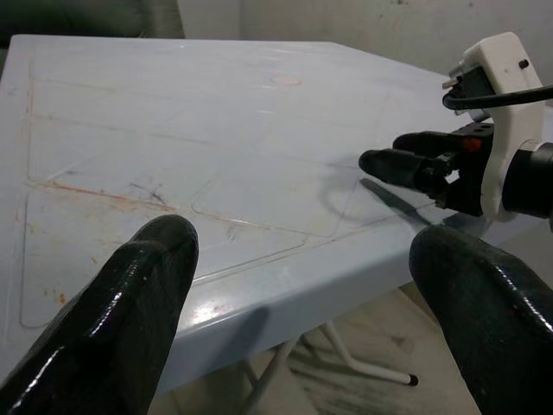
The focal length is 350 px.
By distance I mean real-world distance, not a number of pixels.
1. dist the spot at pixel [46, 153] to the spot at pixel [255, 175]?
18.1 cm
2. The spot at pixel [300, 395] to the spot at pixel [420, 384], how far?
31.6 cm
3. Say the depth of the spot at pixel [499, 151].
22.0 cm
4. How far is the spot at pixel [420, 384] from me, looking through this camera?
90.6 cm
5. Need the farther of the spot at pixel [255, 175] and the spot at pixel [66, 104] from the camera.
The spot at pixel [66, 104]
6. What's the distance from my viewpoint to the spot at pixel [300, 395]?
85.6 cm
7. What's the camera's distance to the spot at pixel [62, 144]?
31.5 cm
